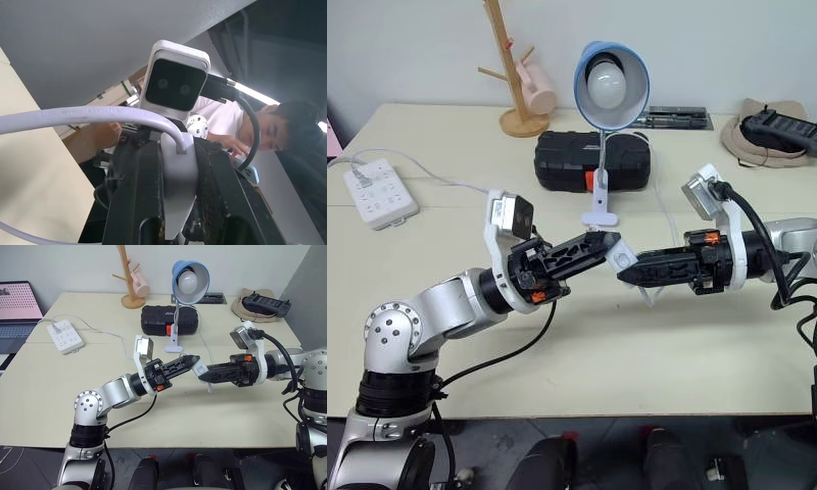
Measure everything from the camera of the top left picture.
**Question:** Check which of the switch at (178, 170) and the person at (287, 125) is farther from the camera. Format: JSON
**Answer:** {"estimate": "person"}

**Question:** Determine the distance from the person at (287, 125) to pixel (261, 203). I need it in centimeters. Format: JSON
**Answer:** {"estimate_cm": 90.8}

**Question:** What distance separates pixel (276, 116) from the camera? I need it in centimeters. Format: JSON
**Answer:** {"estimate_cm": 87.7}

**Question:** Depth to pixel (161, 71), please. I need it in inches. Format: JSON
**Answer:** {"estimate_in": 6.5}

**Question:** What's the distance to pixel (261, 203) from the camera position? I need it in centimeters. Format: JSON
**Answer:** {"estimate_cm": 6.4}

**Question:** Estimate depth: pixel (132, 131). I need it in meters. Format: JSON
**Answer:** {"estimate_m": 0.180}

